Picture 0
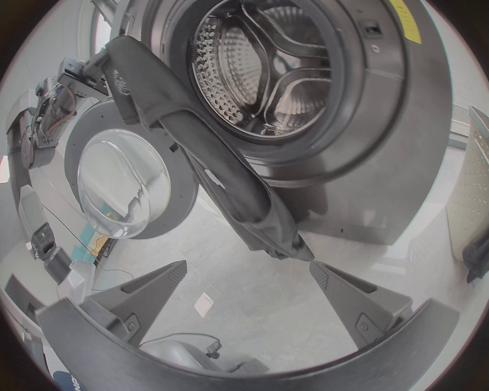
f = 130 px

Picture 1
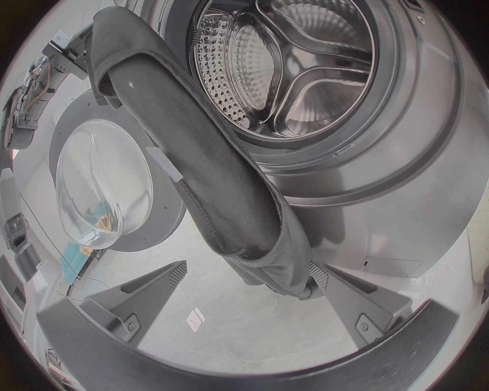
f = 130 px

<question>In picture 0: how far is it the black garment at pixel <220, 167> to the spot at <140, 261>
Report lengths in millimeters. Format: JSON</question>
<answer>{"estimate_mm": 1259}</answer>
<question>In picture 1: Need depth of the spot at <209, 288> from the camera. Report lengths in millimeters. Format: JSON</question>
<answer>{"estimate_mm": 404}</answer>
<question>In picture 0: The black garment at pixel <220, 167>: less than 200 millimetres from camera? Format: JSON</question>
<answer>{"estimate": true}</answer>
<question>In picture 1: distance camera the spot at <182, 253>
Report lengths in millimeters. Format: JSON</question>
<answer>{"estimate_mm": 625}</answer>
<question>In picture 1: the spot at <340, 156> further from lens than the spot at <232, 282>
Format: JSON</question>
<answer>{"estimate": false}</answer>
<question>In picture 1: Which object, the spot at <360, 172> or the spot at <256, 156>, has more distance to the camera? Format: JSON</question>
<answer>{"estimate": "spot at <256, 156>"}</answer>
